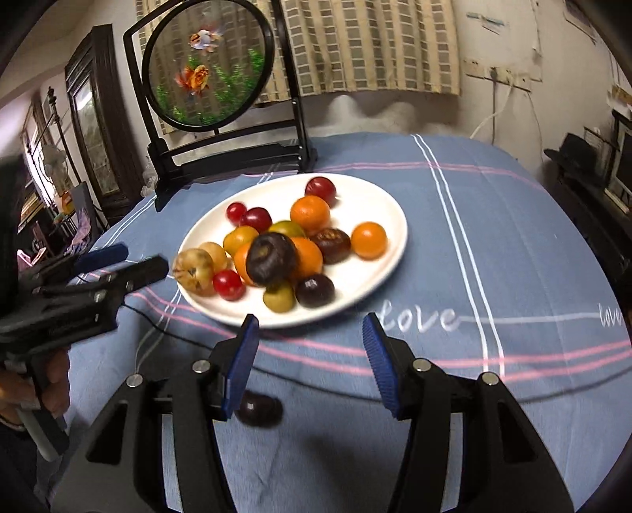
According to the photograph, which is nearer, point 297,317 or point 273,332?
point 297,317

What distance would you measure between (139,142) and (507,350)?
1.842 metres

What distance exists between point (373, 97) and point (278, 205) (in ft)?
2.667

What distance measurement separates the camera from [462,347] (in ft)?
0.477

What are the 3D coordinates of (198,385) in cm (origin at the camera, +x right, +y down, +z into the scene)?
(-3.6, 4.1, 6.3)

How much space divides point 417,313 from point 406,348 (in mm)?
102

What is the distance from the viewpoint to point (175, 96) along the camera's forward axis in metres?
0.351

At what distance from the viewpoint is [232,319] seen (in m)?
0.169

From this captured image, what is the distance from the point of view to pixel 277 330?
0.640 ft

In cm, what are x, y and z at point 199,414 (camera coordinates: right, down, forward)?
(-3.1, 4.4, 5.1)

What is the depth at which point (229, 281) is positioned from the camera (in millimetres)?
208

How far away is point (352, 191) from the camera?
1.006 feet

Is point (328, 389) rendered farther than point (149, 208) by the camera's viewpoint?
No

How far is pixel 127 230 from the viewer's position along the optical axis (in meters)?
0.403

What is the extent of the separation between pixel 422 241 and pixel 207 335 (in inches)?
9.14

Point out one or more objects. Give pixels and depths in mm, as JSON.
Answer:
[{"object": "white plate", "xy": [379, 197], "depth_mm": 276}, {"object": "dark fruit", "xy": [258, 410], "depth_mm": 132}]

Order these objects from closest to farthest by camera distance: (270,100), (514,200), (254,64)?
(514,200)
(254,64)
(270,100)

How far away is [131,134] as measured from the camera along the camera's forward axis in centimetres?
110.7
